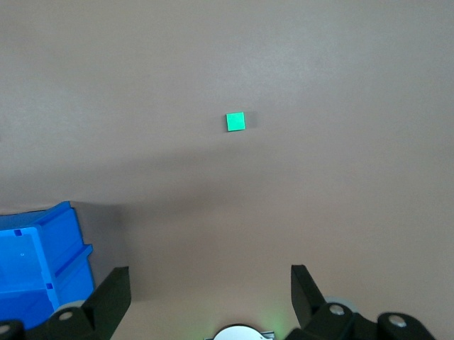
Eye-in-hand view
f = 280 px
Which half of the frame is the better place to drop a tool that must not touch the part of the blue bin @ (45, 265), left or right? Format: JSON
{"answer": "right"}

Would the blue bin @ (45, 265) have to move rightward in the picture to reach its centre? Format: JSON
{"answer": "yes"}

